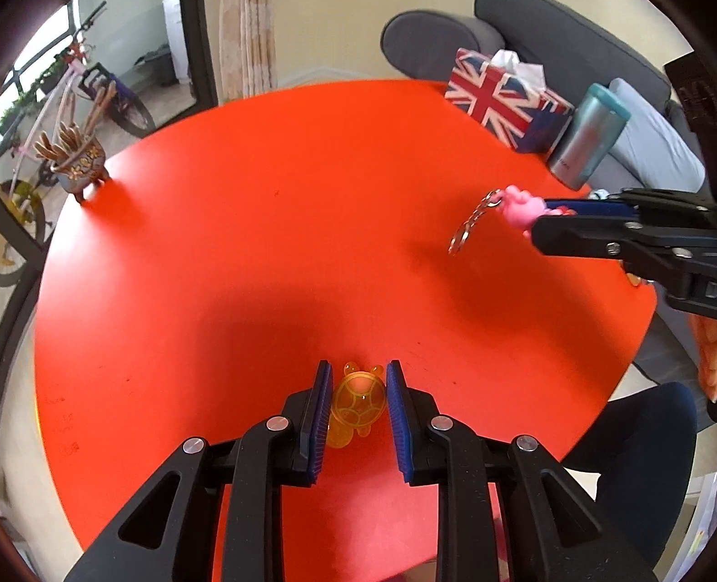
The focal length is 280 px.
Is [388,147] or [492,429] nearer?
[492,429]

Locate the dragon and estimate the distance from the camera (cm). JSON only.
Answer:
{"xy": [520, 210], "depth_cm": 10.8}

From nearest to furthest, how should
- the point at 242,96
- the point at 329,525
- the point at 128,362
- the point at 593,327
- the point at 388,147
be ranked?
the point at 329,525 → the point at 128,362 → the point at 593,327 → the point at 388,147 → the point at 242,96

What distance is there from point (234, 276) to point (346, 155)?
0.160 m

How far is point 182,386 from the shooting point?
0.144 meters

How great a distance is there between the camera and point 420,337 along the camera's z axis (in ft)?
0.573

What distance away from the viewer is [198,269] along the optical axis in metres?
0.183

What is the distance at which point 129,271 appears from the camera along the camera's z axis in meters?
0.176

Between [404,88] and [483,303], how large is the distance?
379 millimetres

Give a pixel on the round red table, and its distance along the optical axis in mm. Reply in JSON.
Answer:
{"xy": [265, 221], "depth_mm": 207}

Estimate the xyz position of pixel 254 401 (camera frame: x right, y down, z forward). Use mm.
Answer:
(-61, 64, 147)

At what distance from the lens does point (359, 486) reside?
12.9cm

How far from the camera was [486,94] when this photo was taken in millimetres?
292

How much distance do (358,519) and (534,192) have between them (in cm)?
35.3

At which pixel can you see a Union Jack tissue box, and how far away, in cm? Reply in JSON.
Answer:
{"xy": [501, 103], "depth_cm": 27.9}

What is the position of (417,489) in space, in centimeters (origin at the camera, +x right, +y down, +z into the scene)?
(3.4, 11.5, 13.0)

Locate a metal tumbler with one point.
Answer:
[589,135]

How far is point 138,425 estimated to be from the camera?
12.6 cm

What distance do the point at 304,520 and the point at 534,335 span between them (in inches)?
7.97

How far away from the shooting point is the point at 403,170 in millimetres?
250

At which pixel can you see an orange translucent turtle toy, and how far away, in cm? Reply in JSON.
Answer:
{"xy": [359, 405], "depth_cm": 11.4}

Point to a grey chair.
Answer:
[439,35]
